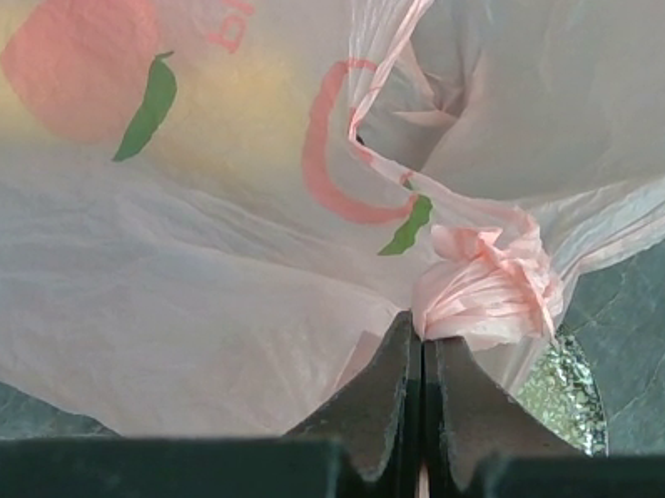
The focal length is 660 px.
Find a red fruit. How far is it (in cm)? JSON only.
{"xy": [76, 64], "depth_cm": 26.6}
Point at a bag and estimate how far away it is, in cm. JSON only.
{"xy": [149, 228], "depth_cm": 27.4}
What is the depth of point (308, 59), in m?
0.244
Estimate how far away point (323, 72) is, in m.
0.240
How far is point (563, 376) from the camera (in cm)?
45.5
